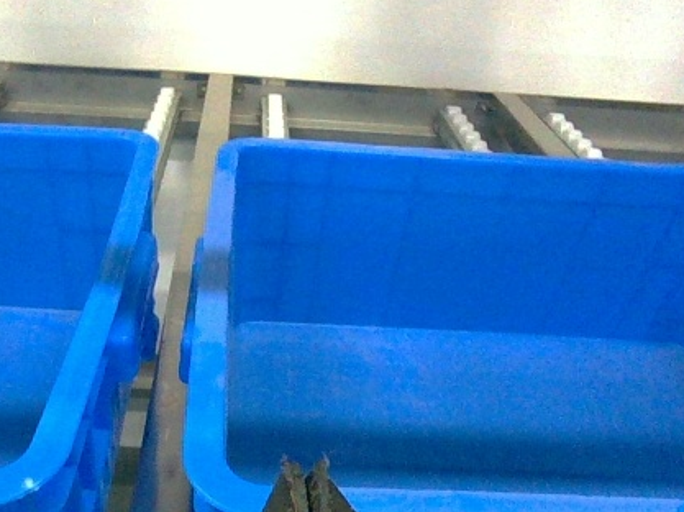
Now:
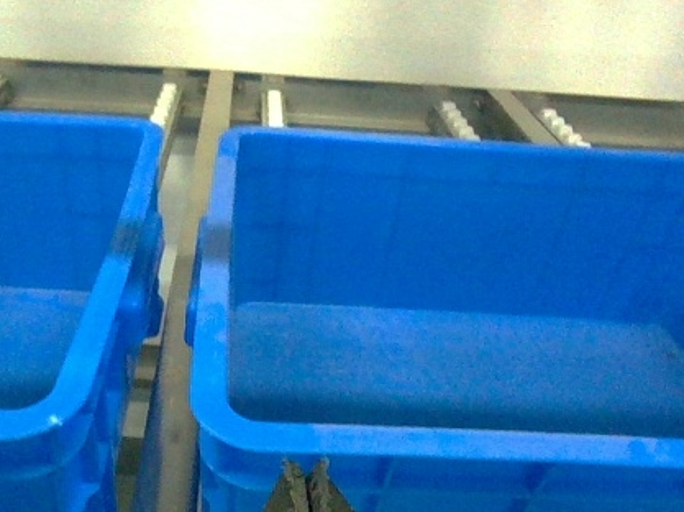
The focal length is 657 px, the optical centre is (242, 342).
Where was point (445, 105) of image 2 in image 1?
[450, 110]
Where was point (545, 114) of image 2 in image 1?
[553, 118]
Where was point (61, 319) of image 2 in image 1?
[51, 340]
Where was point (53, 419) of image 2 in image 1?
[28, 483]
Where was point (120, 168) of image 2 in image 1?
[112, 182]
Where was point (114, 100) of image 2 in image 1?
[110, 105]
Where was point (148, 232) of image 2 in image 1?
[140, 255]
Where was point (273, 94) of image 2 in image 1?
[273, 98]
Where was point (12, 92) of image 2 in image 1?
[6, 96]
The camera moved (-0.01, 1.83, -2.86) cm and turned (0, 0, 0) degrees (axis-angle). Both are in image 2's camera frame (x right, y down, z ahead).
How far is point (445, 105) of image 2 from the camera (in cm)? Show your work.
In image 1: (450, 110)
Lens distortion: small
Corrected for the turn = (450, 110) rotated by (0, 0, 0) degrees = (450, 110)
Parallax in x = 450 - 445 = 5 px, too small to triangulate
Estimated depth ≈ 107.8 cm
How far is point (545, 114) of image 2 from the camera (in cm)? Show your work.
In image 1: (553, 118)
Lens distortion: small
Corrected for the turn = (553, 118) rotated by (0, 0, 0) degrees = (553, 118)
Parallax in x = 553 - 545 = 8 px, too small to triangulate
Estimated depth ≈ 107.4 cm
